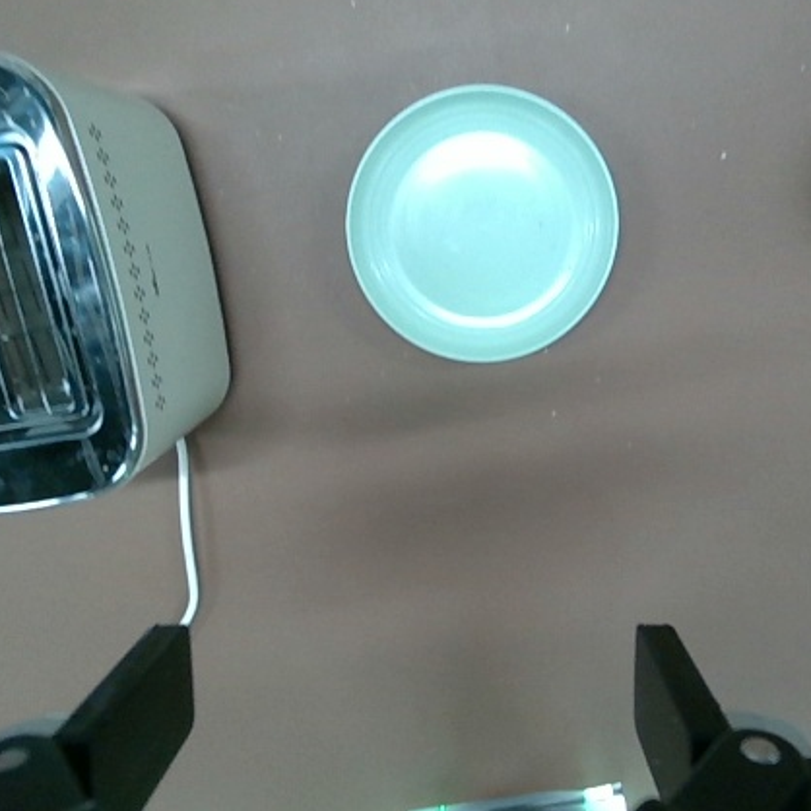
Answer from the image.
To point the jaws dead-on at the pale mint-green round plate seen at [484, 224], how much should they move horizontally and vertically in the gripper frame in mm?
25 right, 125 up
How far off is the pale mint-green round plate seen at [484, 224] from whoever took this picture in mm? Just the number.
568
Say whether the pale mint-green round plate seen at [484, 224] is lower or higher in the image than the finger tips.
higher
